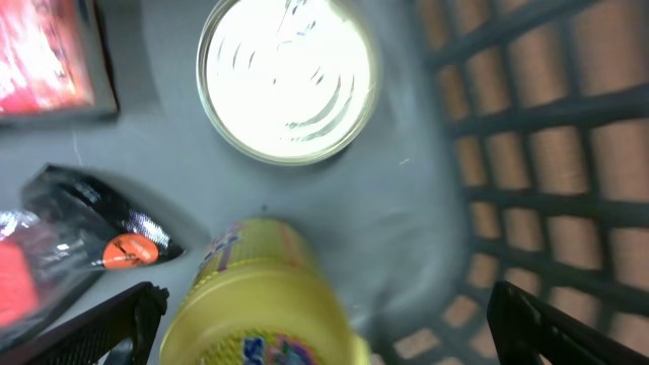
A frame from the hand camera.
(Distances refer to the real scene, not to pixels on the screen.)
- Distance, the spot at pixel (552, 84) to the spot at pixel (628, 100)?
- around 2.3 cm
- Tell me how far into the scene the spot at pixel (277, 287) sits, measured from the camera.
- around 8.7 cm
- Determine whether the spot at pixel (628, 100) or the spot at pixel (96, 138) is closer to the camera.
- the spot at pixel (628, 100)
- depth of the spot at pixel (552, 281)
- around 13.7 cm
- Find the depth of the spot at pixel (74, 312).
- around 15.6 cm
